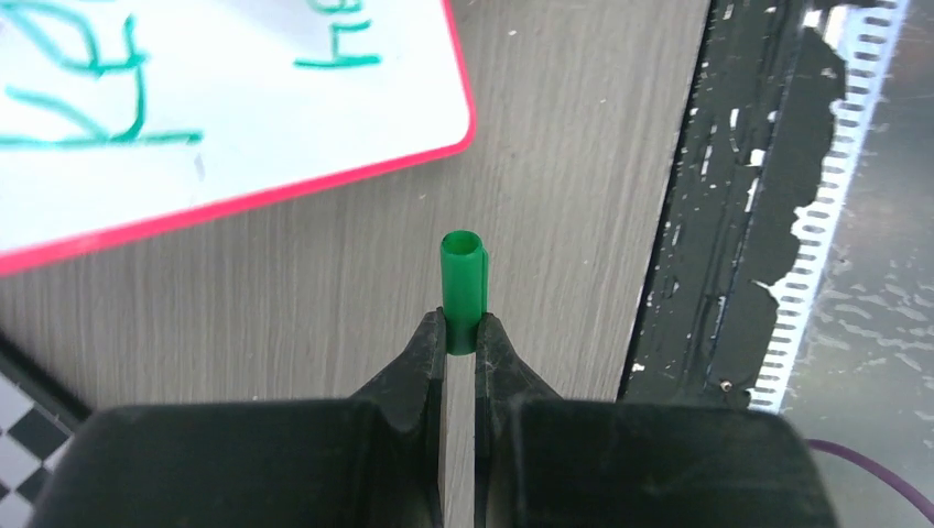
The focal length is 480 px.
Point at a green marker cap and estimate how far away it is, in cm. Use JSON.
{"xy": [465, 259], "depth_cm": 12.0}
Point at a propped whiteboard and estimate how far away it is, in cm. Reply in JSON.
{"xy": [193, 109], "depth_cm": 18.3}
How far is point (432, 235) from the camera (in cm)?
35.1
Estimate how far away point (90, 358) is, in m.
0.369
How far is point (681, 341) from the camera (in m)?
0.370
